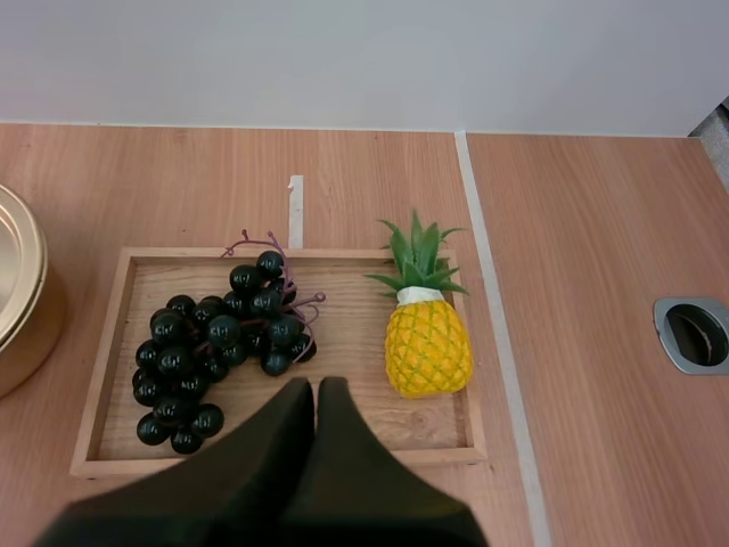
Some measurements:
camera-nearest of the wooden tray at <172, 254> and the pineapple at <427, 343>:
the pineapple
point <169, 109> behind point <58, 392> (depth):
0.099 metres
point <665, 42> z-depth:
0.373 metres
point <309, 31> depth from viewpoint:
0.345 metres
